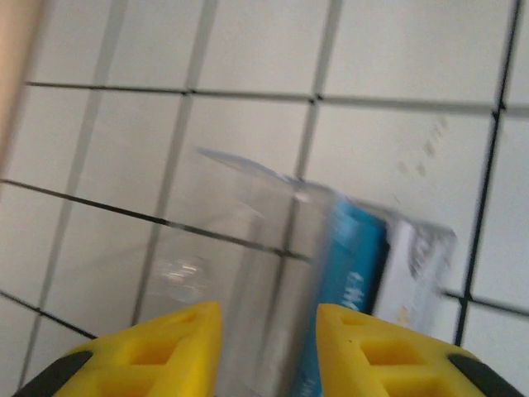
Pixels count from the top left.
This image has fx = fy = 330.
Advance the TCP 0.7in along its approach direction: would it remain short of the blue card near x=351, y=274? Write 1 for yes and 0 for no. 1
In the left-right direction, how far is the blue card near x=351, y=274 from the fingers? 0.034m right
